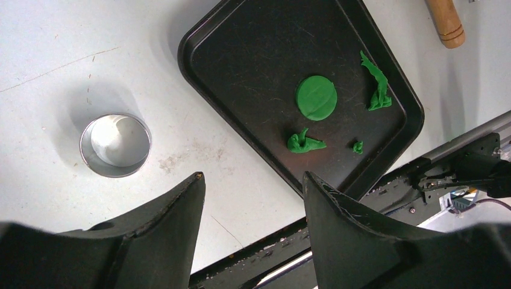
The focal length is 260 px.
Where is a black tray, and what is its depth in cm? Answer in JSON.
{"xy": [260, 44], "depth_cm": 33.3}
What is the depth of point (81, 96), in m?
0.285
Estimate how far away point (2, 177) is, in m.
0.278
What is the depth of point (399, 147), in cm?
41.9
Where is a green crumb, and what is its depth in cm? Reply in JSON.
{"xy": [302, 144], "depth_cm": 36.5}
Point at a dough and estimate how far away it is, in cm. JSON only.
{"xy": [316, 93], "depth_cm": 36.8}
